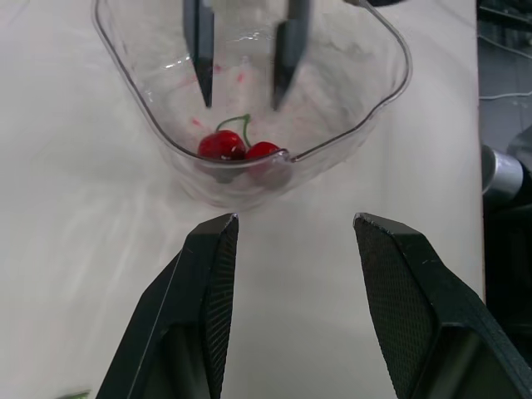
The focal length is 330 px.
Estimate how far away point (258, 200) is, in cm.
22.1
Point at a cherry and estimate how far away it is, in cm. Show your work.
Pixel: (224, 145)
Edges: (199, 145), (244, 145)
Apparent span = 244 - 199 = 45 px
Actual span ~ 2.9 cm
Distance from the camera = focal length * actual span / apparent span = 330 * 2.9 / 45 = 21.3 cm
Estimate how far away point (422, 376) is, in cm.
6.3
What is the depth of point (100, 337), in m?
0.18
